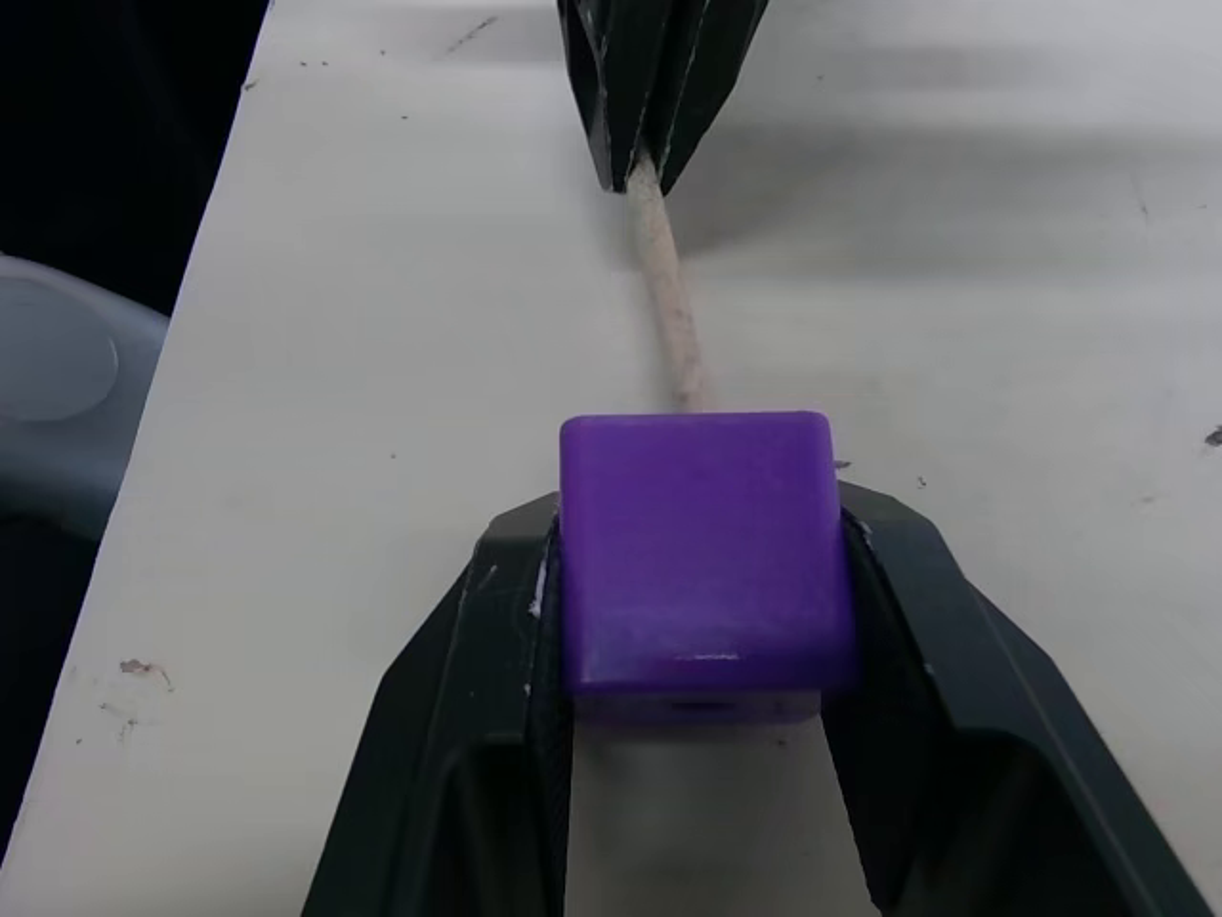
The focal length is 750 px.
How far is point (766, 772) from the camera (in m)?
0.087
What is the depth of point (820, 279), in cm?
12.3
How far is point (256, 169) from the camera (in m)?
0.139
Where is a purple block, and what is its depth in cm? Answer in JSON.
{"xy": [701, 549], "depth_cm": 7.4}
